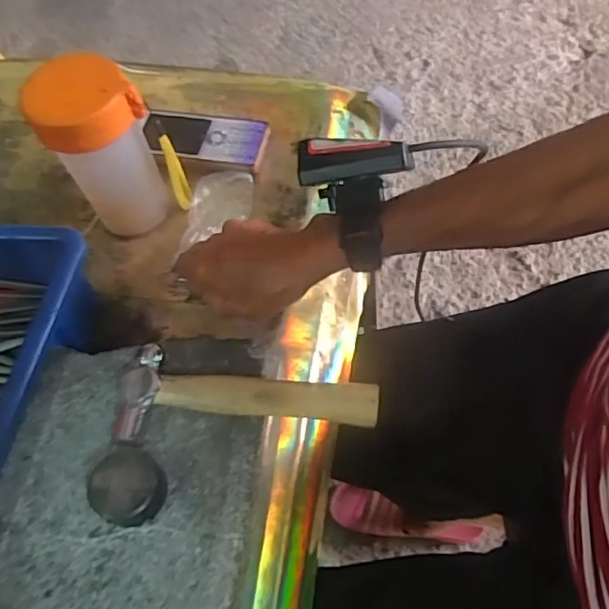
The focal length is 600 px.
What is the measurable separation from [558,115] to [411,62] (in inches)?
13.95

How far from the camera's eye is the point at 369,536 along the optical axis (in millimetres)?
868

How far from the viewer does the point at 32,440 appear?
366 mm

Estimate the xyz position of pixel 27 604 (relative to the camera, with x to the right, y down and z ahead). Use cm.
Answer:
(-14.3, 15.6, 31.6)

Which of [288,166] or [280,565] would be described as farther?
[288,166]

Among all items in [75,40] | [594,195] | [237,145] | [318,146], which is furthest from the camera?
[75,40]

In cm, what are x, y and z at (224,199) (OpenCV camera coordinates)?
(-6.3, -8.5, 49.4)

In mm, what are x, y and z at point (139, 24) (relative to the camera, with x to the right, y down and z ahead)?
(-408, -700, 1546)

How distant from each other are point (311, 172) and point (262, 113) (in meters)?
0.22

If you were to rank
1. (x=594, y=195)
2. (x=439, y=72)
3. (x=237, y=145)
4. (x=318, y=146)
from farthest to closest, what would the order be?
1. (x=439, y=72)
2. (x=237, y=145)
3. (x=318, y=146)
4. (x=594, y=195)

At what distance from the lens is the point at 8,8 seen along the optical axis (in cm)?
160.7

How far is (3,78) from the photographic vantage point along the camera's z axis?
0.62 m

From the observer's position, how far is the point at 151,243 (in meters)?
0.51

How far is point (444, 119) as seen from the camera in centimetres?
128.1

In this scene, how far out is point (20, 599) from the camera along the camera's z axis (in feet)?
1.04

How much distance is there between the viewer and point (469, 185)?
0.37 m

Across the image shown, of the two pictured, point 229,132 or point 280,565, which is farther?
point 229,132

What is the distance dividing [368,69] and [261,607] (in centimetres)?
126.1

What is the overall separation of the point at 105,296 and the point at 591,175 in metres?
0.36

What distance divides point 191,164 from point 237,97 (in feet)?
0.32

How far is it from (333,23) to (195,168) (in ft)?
3.65

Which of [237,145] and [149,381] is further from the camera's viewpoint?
[237,145]

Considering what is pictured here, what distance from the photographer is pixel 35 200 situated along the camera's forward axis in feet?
1.78
